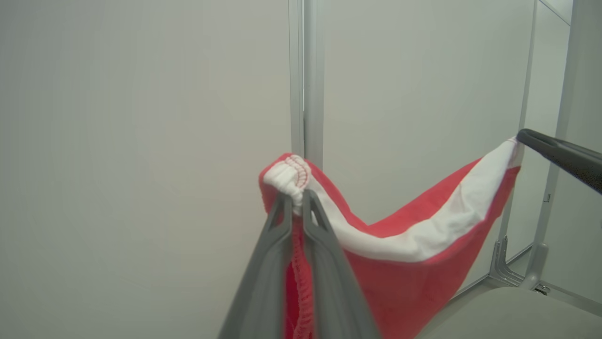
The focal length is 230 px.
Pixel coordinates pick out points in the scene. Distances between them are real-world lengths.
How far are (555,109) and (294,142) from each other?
3.564 ft

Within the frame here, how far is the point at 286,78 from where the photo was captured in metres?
0.42

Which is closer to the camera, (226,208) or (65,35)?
(65,35)

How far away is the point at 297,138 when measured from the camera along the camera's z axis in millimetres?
457

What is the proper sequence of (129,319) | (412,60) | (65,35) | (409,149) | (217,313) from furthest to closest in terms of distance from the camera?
(409,149)
(412,60)
(217,313)
(129,319)
(65,35)

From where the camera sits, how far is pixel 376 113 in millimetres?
520

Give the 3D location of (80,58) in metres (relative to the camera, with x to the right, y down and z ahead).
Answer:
(-0.273, -0.152, 0.270)

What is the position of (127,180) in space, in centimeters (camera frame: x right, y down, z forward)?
(-24.5, -0.1, 32.0)

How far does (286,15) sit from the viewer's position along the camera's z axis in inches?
15.18

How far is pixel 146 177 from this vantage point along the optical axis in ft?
1.09

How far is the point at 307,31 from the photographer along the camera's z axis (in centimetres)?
41.6

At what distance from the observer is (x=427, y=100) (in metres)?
0.58

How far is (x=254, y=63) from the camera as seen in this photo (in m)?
0.37

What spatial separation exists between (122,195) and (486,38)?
95.0 centimetres

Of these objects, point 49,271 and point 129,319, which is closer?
point 49,271

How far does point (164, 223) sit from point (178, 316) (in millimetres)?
169

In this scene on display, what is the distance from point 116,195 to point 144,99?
139 mm

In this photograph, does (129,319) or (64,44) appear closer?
(64,44)

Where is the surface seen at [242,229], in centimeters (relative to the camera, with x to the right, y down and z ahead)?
(-10.8, 9.0, 42.7)

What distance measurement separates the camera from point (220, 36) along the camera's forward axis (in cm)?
33.6

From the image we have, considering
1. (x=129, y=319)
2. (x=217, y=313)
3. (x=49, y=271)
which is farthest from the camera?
(x=217, y=313)

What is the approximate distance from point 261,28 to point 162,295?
0.46 m

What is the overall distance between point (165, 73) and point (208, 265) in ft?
1.03
